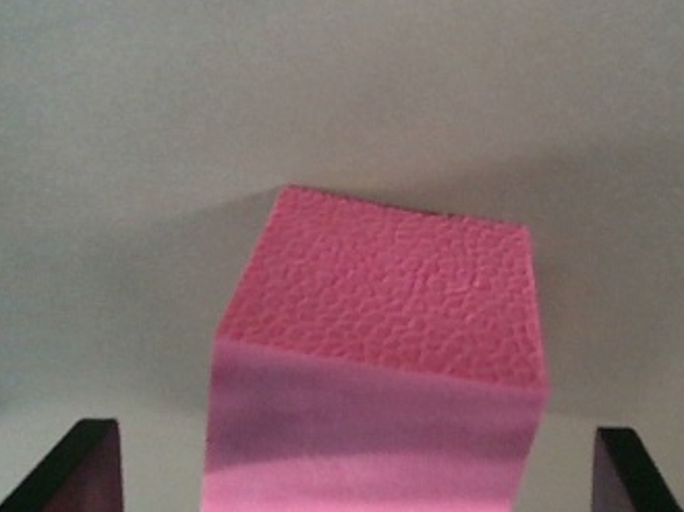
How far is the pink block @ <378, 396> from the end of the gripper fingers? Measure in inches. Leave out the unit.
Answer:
1.1
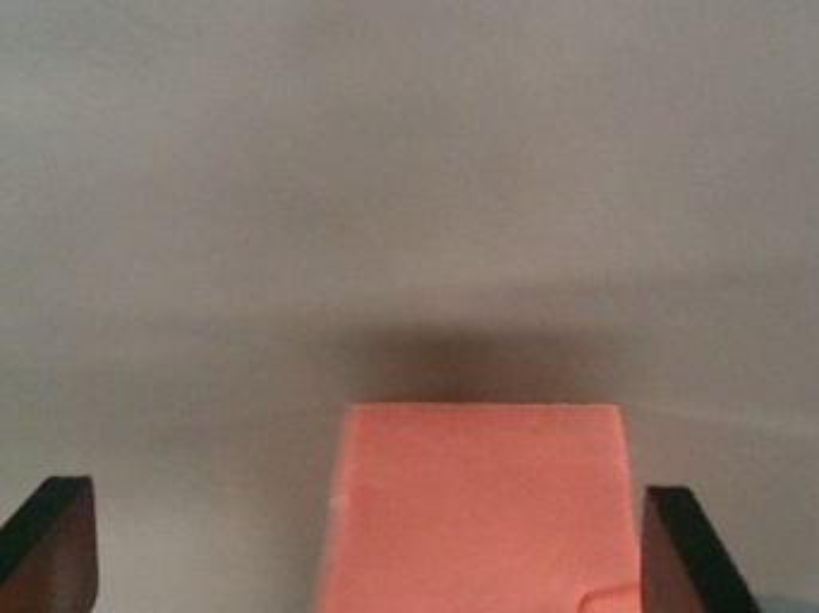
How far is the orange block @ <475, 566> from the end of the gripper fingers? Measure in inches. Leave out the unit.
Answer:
0.8
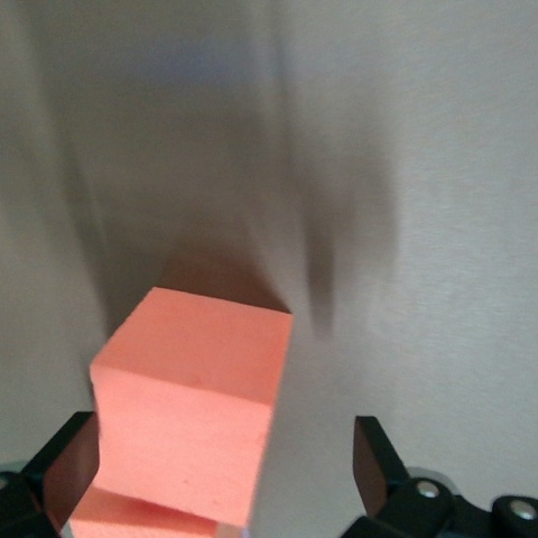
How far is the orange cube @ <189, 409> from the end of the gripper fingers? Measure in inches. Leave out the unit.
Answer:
1.4
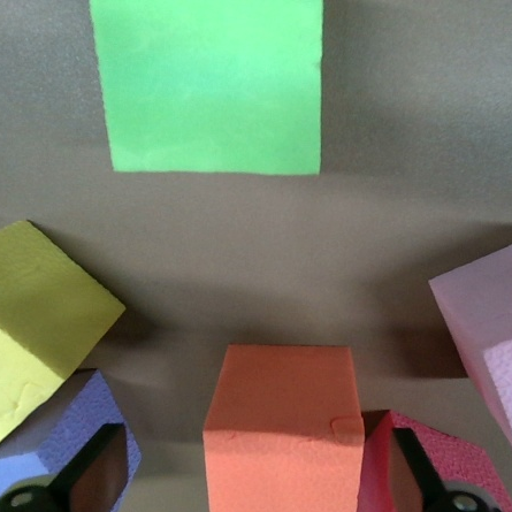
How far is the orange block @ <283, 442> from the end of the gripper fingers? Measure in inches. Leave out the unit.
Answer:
0.4
